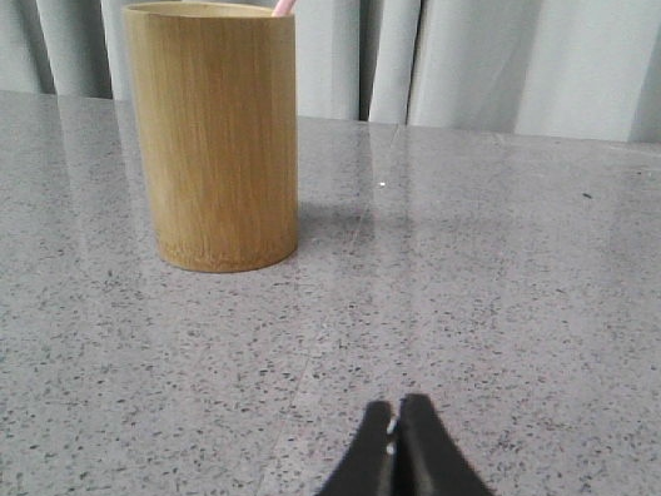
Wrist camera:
Question: Looking at the image, how far left or right of the fingertips is the bamboo holder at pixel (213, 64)?
[a] left by 8.7 centimeters [b] right by 8.7 centimeters
Answer: [a] left by 8.7 centimeters

Question: How far forward until the jaws are level with the bamboo holder?
[a] 39.4 centimeters [b] 19.8 centimeters [c] 9.9 centimeters
Answer: [b] 19.8 centimeters

Question: Where is the bamboo holder vertically relative to where my hand is pointing, in the wrist camera image?
[a] down by 6.2 centimeters [b] up by 6.2 centimeters
Answer: [b] up by 6.2 centimeters

